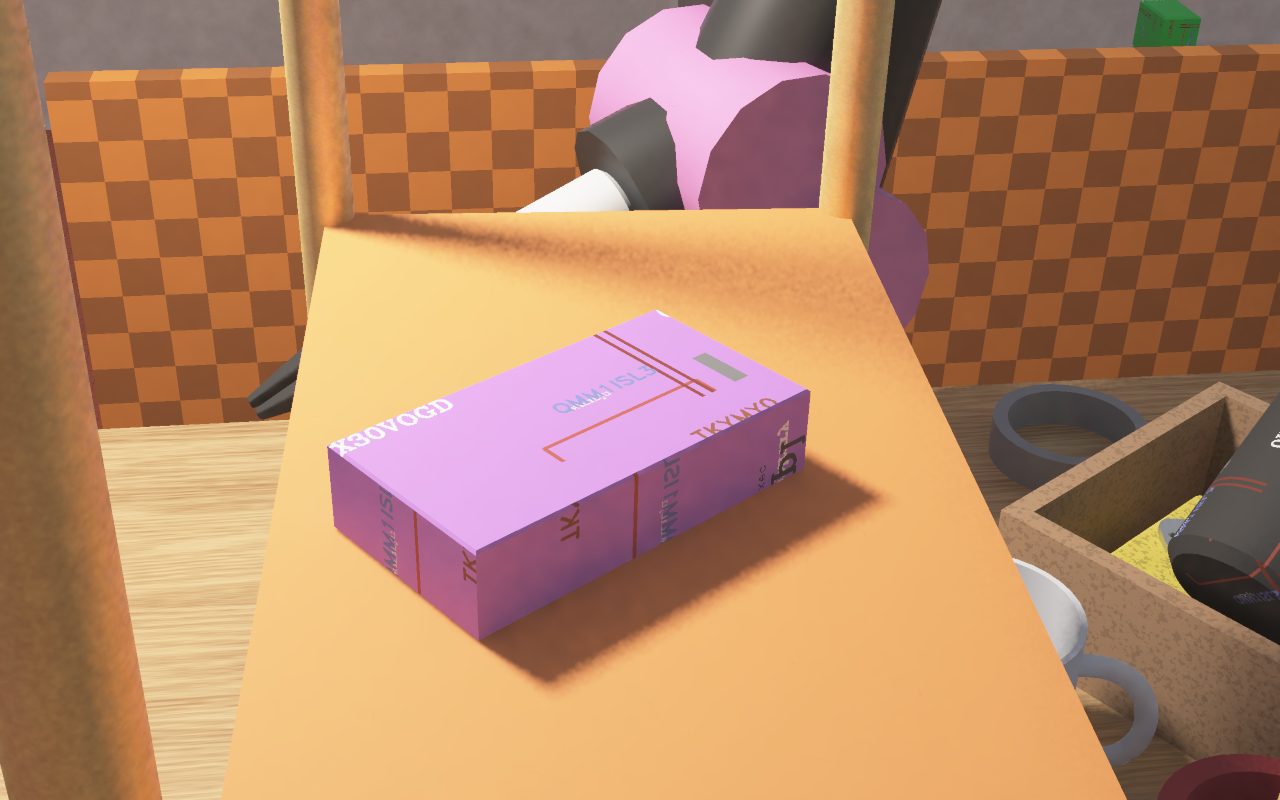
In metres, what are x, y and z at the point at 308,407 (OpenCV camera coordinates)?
(-0.099, 0.002, 0.487)

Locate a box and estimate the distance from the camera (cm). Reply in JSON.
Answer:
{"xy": [565, 467], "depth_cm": 41.3}

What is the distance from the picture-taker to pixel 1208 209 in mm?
1187

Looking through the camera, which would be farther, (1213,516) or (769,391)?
(1213,516)

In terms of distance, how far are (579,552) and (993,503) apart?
1.906ft

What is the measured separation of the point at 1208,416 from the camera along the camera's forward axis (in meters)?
0.90

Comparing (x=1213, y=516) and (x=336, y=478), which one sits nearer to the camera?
(x=336, y=478)

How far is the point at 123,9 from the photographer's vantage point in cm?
318.3

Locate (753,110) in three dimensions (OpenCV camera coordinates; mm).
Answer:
(53, -134, 752)

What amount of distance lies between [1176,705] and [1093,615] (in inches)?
2.19

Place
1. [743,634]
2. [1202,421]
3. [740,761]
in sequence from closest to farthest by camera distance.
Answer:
[740,761], [743,634], [1202,421]

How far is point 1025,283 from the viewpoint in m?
1.20

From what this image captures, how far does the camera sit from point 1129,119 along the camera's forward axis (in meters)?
1.14

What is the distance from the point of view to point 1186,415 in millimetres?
890

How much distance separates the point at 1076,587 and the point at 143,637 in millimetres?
466

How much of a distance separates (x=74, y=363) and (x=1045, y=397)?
34.45 inches

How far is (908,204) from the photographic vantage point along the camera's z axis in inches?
45.30

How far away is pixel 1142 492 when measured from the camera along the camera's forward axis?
0.89 meters
